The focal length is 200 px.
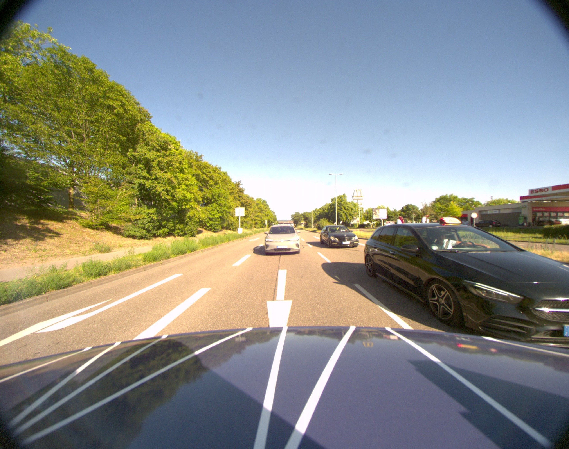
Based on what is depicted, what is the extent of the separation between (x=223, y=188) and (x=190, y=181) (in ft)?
46.9

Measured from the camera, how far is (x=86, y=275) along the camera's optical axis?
18.6 ft

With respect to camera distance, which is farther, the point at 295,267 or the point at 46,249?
the point at 46,249

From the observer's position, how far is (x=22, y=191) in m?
9.87

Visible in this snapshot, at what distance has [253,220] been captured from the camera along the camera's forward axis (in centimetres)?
6757

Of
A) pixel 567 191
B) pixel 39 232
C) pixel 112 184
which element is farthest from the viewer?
pixel 567 191

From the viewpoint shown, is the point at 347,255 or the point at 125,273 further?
the point at 347,255

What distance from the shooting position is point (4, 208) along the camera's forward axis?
10.3 metres

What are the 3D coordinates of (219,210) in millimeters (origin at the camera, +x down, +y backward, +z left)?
(-2352, -29163, 9638)

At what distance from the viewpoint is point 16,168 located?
1042cm

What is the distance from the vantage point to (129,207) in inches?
658

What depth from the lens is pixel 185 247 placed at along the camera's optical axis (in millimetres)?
11529

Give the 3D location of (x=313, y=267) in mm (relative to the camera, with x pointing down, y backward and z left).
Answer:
(1592, -7858, -1104)

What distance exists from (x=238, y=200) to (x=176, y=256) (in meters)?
32.2

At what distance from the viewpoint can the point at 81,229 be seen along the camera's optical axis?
12.5 m

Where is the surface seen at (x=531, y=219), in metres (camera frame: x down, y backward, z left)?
(-1.30, -34.45, -42.35)

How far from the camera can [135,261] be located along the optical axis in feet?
28.8

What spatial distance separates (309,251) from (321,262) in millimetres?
3691

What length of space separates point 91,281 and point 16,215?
34.5ft

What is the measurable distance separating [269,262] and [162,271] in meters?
4.35

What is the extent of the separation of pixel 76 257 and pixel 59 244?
6.36ft

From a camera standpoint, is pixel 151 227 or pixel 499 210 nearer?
pixel 151 227

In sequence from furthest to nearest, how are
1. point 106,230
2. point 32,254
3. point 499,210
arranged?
point 499,210
point 106,230
point 32,254
